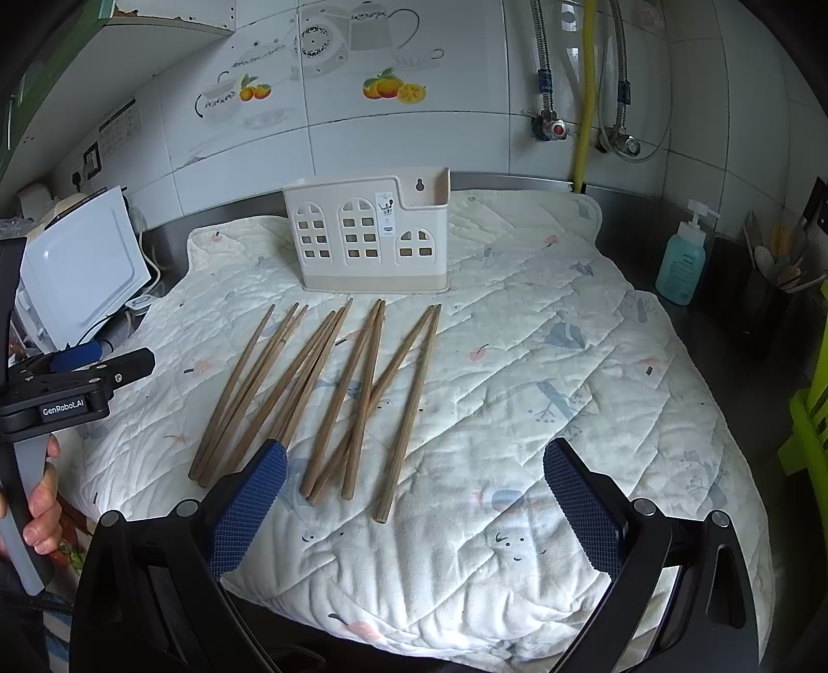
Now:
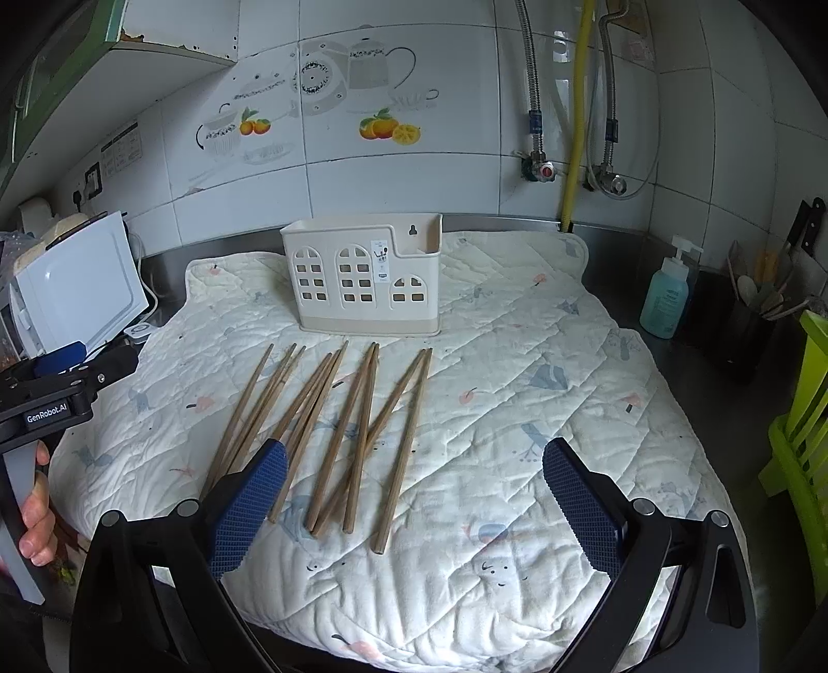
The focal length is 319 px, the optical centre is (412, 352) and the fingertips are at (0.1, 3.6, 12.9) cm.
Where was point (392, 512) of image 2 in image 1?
[396, 477]
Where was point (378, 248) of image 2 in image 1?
[382, 201]
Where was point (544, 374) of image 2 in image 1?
[560, 332]
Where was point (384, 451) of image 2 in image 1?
[389, 410]
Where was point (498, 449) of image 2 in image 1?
[512, 408]
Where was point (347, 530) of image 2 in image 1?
[346, 496]
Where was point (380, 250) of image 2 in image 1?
[385, 202]
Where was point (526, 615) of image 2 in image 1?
[543, 594]
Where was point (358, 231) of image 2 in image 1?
[362, 183]
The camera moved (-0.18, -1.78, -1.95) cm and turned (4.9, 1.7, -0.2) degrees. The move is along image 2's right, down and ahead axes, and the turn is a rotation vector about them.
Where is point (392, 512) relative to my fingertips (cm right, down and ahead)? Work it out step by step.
In image 1: (396, 477)
Lens distortion: small
Corrected for the turn = (396, 477) rotated by (-4.9, -1.7, 0.2) degrees = (385, 510)
Disparity in x = 385 − 392 = -7 px, too small to triangulate
Estimated depth ≈ 20.9 cm
Right of the camera ≈ -1.5 cm
Down from the camera ≈ 11.6 cm
Offset = (right, down, depth) − fingertips = (-1.5, 11.6, 20.9) − (0.1, 3.6, 12.9) = (-1.6, 8.0, 8.0) cm
Between the fingers? no
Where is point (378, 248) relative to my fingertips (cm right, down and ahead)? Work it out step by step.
In image 1: (382, 201)
Lens distortion: too large to triangulate
Estimated depth ≈ 33.9 cm
Right of the camera ≈ -3.9 cm
Down from the camera ≈ -11.4 cm
Offset = (right, down, depth) − fingertips = (-3.9, -11.4, 33.9) − (0.1, 3.6, 12.9) = (-4.0, -15.0, 21.0) cm
Between the fingers? no
